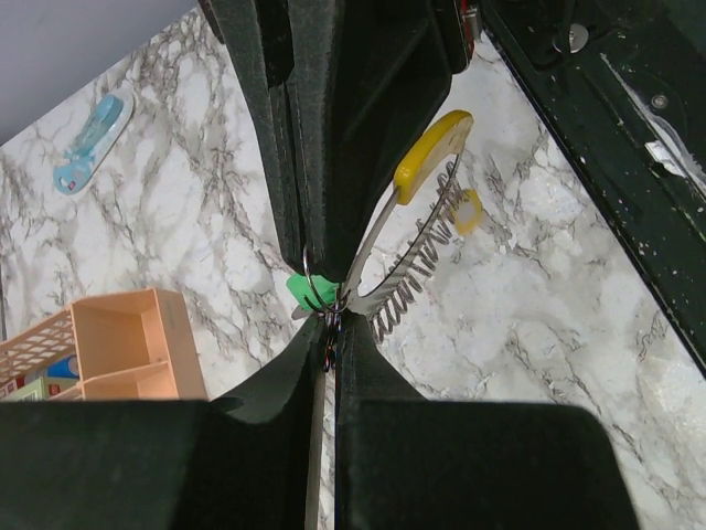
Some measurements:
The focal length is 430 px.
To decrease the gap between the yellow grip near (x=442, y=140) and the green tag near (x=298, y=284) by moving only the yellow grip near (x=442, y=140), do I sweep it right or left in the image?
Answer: left
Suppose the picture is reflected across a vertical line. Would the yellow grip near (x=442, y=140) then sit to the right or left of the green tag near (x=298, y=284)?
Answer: left
